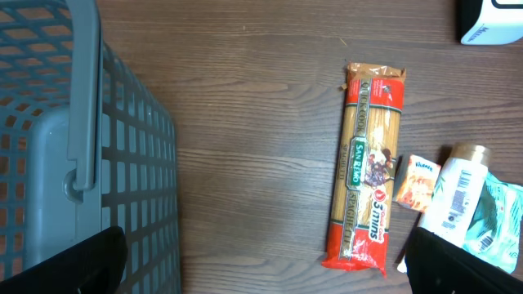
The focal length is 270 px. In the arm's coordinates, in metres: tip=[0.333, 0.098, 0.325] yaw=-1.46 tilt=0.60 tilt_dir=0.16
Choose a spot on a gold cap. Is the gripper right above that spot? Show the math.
Gold cap: pixel (467, 151)
Going straight down, the gripper lands at: (269, 198)
Offset right in the picture ≈ 0.283 m
Offset up in the picture ≈ 0.069 m
Picture right, in the arm's axes = (cos(yaw), sin(yaw)) = (cos(-1.46), sin(-1.46)) = (0.111, -0.994)
Picture up, in the arm's axes = (-sin(yaw), cos(yaw)) = (0.994, 0.111)
Move = offset right × picture right + offset up × picture up = 0.283 × (0.111, -0.994) + 0.069 × (0.994, 0.111) = (0.100, -0.274) m
Target = tip + move = (0.333, 0.098) + (0.100, -0.274) = (0.433, -0.176) m
Length of the move = √(0.100² + (-0.274)²) = 0.292 m
Lined up (within 0.02 m)? 0.292 ≥ 0.02, so no
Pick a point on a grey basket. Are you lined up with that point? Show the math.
Grey basket: pixel (87, 149)
Going straight down, the gripper lands at: (269, 198)
Offset right in the picture ≈ -0.105 m
Offset up in the picture ≈ 0.040 m
Picture right, in the arm's axes = (cos(yaw), sin(yaw)) = (cos(-1.46), sin(-1.46)) = (0.111, -0.994)
Picture up, in the arm's axes = (-sin(yaw), cos(yaw)) = (0.994, 0.111)
Move = offset right × picture right + offset up × picture up = -0.105 × (0.111, -0.994) + 0.040 × (0.994, 0.111) = (0.028, 0.109) m
Target = tip + move = (0.333, 0.098) + (0.028, 0.109) = (0.361, 0.207) m
Length of the move = √(0.028² + 0.109²) = 0.113 m
Lined up (within 0.02 m)? 0.113 ≥ 0.02, so no
